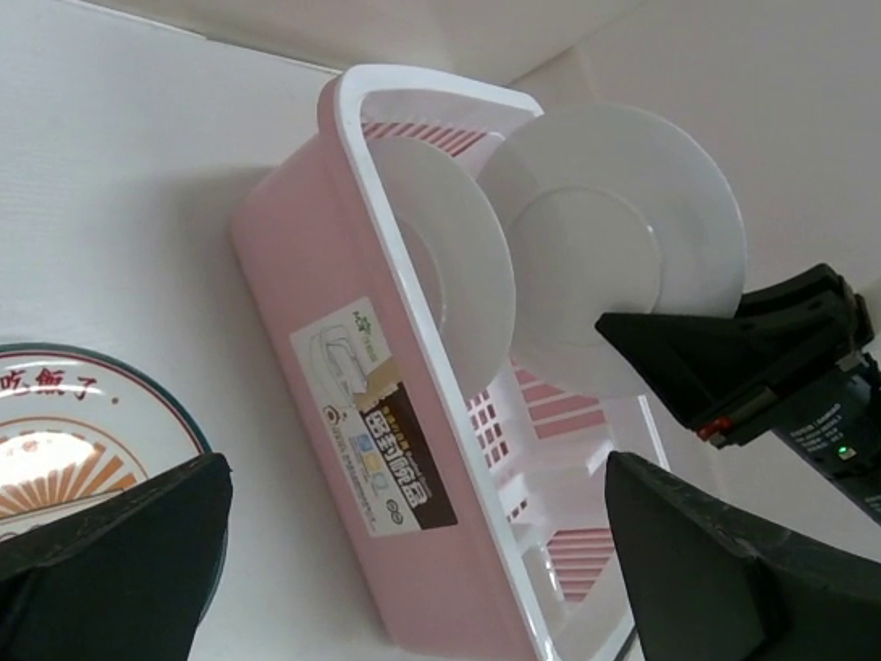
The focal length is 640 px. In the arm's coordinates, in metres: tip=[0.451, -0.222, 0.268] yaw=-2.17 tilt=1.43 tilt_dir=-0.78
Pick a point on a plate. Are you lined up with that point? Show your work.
Plate: at (450, 225)
Going straight down, the gripper lands at: (13, 582)
Gap right in the image ≈ 0.124 m
Gap up in the image ≈ 0.202 m
Image right, in the arm's axes = (cos(yaw), sin(yaw)) = (cos(-2.17), sin(-2.17)) = (-0.564, -0.826)
Image up, in the arm's axes = (-sin(yaw), cos(yaw)) = (0.826, -0.564)
Move = gap right · image right + gap up · image up = 0.124 · (-0.564, -0.826) + 0.202 · (0.826, -0.564) = (0.097, -0.216) m
New position = tip + move = (0.451, -0.222) + (0.097, -0.216) = (0.548, -0.438) m
Length of the move = √(0.097² + (-0.216)²) = 0.237 m
Lined up (within 0.02 m)? 0.237 ≥ 0.02, so no
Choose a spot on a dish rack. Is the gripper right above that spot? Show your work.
Dish rack: at (506, 574)
Going straight down, the gripper lands at: (13, 582)
Gap right in the image ≈ 0.212 m
Gap up in the image ≈ 0.016 m
Image right, in the arm's axes = (cos(yaw), sin(yaw)) = (cos(-2.17), sin(-2.17)) = (-0.564, -0.826)
Image up, in the arm's axes = (-sin(yaw), cos(yaw)) = (0.826, -0.564)
Move = gap right · image right + gap up · image up = 0.212 · (-0.564, -0.826) + 0.016 · (0.826, -0.564) = (-0.106, -0.184) m
New position = tip + move = (0.451, -0.222) + (-0.106, -0.184) = (0.345, -0.406) m
Length of the move = √((-0.106)² + (-0.184)²) = 0.212 m
Lined up (within 0.02 m)? 0.212 ≥ 0.02, so no
